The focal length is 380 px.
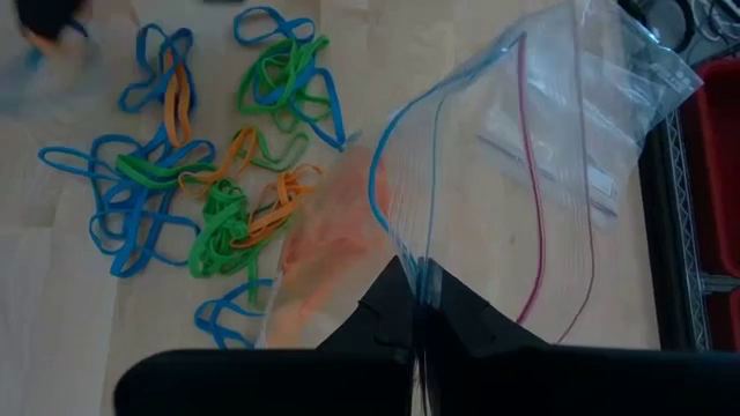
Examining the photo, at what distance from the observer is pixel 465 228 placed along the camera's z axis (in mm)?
329

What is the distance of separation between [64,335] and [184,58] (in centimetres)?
21.4

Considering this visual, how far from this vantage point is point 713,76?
1.006 m

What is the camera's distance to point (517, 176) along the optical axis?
13.91 inches

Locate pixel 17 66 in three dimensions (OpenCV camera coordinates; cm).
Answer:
(-25.0, -10.1, 26.2)

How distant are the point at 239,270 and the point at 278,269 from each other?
0.027 meters

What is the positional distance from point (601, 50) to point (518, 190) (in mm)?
195

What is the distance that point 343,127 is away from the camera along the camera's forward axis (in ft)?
1.038

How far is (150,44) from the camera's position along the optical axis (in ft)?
0.946

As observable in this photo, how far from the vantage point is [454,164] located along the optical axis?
13.32 inches

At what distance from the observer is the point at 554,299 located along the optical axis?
339mm

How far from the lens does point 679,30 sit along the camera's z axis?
155.2cm

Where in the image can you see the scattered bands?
(198, 197)

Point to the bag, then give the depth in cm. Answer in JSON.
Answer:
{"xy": [509, 197], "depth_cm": 34.7}

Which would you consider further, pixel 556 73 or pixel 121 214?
pixel 556 73

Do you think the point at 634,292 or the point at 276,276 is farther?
the point at 634,292

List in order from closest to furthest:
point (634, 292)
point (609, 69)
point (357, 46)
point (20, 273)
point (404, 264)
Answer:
1. point (404, 264)
2. point (20, 273)
3. point (357, 46)
4. point (634, 292)
5. point (609, 69)

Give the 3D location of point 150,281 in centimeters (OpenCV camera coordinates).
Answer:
(-15.4, 5.0, 25.9)

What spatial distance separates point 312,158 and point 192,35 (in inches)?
5.42
